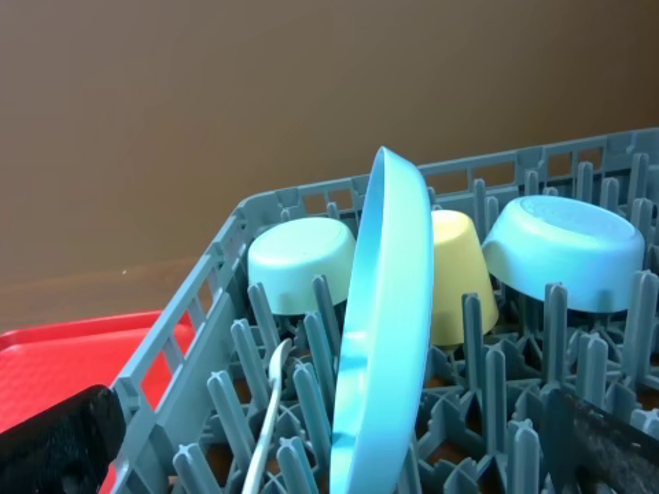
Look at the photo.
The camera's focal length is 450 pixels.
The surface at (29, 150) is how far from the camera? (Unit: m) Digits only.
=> 0.620
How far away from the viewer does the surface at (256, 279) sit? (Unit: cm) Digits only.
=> 39.3
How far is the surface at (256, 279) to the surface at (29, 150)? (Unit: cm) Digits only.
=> 45.4
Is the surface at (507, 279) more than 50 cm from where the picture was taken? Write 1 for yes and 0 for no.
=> 0
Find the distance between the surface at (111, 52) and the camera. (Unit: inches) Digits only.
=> 21.9
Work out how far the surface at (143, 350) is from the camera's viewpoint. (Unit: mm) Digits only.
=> 287
